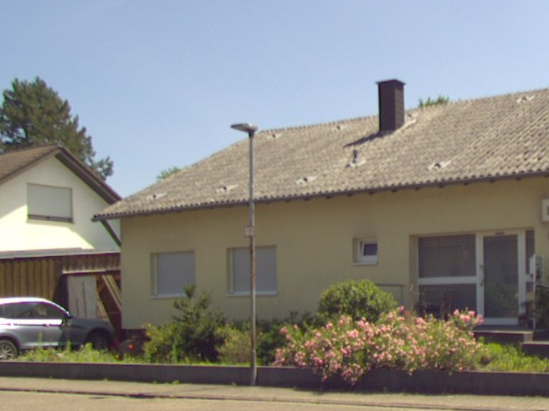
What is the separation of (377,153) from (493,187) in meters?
6.20

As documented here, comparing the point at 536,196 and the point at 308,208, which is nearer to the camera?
the point at 536,196

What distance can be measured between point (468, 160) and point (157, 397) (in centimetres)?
871

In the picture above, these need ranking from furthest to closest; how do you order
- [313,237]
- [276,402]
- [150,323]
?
[150,323] > [313,237] > [276,402]

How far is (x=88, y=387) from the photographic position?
17.6 metres

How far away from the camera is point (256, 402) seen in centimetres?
1453

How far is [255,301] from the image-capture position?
2136cm

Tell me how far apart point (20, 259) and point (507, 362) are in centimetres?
1978

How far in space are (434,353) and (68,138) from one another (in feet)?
158

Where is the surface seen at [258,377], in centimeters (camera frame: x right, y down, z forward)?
(-29, 312, 1549)

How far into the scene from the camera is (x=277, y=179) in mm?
23133

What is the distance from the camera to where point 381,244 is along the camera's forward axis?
1900 cm

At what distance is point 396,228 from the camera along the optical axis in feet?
61.7

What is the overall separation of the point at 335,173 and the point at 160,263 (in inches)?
221

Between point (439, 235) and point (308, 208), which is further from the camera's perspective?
point (308, 208)

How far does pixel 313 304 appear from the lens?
20032 millimetres

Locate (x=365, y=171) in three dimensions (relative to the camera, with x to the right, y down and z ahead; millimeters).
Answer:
(2298, -837, 21080)

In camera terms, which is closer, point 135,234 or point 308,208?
point 308,208

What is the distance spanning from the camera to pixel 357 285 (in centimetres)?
1931

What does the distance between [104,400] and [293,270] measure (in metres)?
6.50

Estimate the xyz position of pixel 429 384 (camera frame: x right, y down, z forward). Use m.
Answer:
(2.62, 2.93, 13.74)

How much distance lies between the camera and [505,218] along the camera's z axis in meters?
17.2

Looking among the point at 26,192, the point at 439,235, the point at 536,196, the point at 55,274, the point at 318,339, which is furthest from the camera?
the point at 26,192
